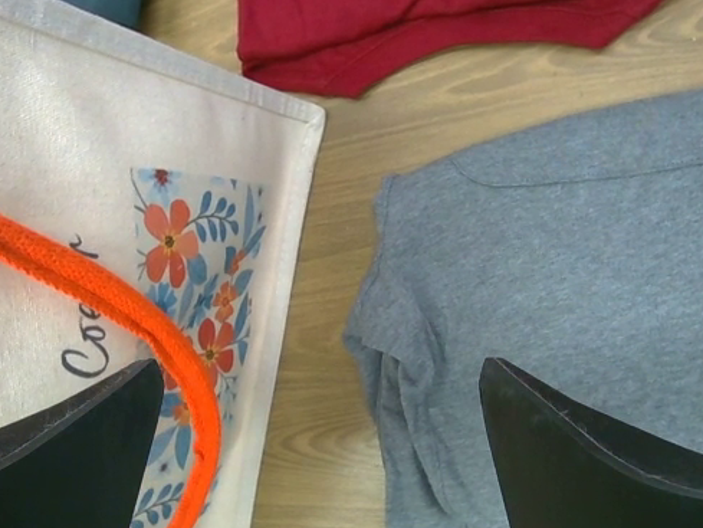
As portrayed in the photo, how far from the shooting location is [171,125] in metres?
0.26

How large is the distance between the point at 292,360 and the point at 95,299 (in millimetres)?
194

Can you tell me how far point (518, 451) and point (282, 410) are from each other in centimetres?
28.7

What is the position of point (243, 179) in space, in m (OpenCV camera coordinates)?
(-0.061, -0.047, 0.318)

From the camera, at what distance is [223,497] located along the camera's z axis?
1.235 ft

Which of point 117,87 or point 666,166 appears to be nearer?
point 117,87

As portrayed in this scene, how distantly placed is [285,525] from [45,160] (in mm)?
292

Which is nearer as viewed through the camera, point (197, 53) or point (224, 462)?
point (224, 462)

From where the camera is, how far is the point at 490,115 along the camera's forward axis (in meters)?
0.34

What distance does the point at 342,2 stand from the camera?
0.36m

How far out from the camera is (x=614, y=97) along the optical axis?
1.045 ft

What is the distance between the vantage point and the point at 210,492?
0.36 m

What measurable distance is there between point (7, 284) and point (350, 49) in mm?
259

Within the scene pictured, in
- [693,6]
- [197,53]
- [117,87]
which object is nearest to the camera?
[117,87]

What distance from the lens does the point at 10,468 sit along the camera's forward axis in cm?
7.8

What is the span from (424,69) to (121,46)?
187 mm

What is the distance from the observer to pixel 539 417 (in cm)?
10.4

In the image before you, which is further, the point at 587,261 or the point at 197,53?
the point at 197,53

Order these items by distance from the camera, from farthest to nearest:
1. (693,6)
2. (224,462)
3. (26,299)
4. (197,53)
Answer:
(197,53) > (224,462) > (693,6) > (26,299)

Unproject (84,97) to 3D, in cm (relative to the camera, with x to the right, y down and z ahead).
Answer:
(-10.3, -6.4, 21.9)

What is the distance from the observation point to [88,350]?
0.21 meters

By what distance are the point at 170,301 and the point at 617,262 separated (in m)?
0.22

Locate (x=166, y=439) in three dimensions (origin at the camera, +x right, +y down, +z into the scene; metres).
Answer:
(-0.101, 0.095, 0.299)
